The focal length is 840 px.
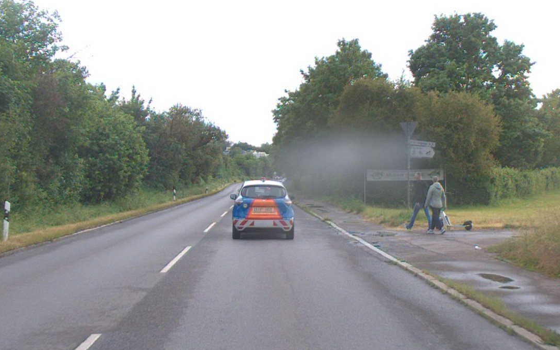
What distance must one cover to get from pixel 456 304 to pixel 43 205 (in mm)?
28719

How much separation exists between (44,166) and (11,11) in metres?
7.99

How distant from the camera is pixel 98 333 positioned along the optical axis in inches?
333

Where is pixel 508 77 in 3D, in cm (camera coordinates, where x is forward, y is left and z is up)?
(6890, -1884, 764)

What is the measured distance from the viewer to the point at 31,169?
36.7 metres

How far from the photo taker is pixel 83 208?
41.6 m

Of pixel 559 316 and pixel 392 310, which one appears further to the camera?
pixel 392 310

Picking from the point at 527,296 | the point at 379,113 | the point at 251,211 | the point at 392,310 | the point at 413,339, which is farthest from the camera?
the point at 379,113

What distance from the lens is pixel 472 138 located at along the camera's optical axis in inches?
1983

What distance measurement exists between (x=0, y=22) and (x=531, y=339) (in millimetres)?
37043

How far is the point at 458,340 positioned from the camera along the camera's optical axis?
26.8 ft

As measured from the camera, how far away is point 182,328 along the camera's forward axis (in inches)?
343

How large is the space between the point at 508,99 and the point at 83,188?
35.8 meters

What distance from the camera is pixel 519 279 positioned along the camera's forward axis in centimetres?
1274

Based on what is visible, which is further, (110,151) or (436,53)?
(436,53)

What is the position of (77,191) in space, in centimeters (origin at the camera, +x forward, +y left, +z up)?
(4294, 1040, -78)

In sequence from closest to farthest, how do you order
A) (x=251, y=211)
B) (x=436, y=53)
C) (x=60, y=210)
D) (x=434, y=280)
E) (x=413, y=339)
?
(x=413, y=339) < (x=434, y=280) < (x=251, y=211) < (x=60, y=210) < (x=436, y=53)

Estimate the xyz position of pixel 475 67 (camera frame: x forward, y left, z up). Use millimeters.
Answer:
(72962, -17022, 8942)

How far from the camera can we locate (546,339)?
320 inches

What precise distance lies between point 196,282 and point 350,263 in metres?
4.25

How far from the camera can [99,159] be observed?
1836 inches

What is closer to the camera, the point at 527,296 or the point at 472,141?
the point at 527,296

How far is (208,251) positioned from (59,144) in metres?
26.4
